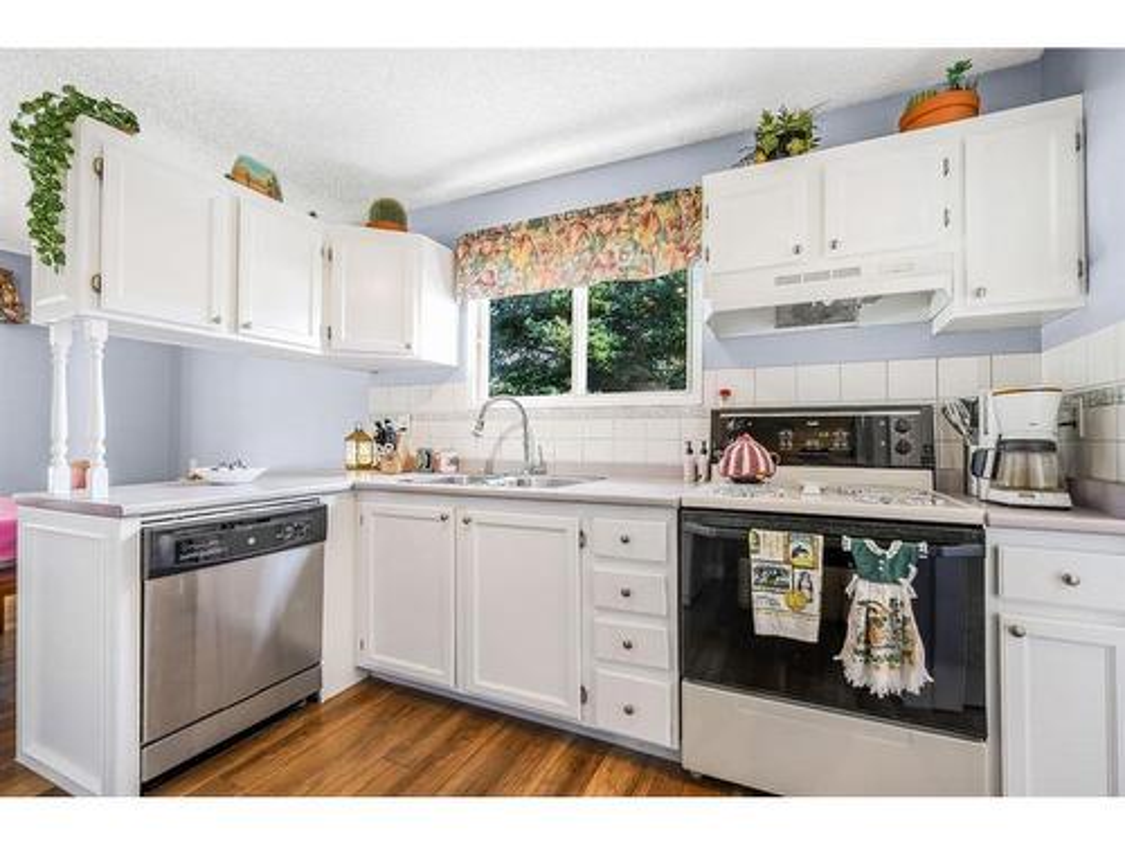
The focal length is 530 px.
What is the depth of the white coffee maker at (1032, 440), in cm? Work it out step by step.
Edges: (1029, 387), (1029, 507)
Real span: about 33.1 cm
Span in the image = 507 - 387 = 120 px
Depth = focal length * real span / span in the image = 530 * 33.1 / 120 = 146.2 cm
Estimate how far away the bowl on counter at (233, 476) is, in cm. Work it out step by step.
Edges: (191, 473), (265, 473)
Real span: about 29.4 cm
Span in the image = 265 - 191 = 74 px
Depth = focal length * real span / span in the image = 530 * 29.4 / 74 = 210.6 cm
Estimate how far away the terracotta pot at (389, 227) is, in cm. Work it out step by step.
Edges: (367, 223), (407, 228)
Real span: about 20.0 cm
Span in the image = sqrt((407 - 367)^2 + (228 - 223)^2) = 40 px
Depth = focal length * real span / span in the image = 530 * 20.0 / 40 = 265.0 cm
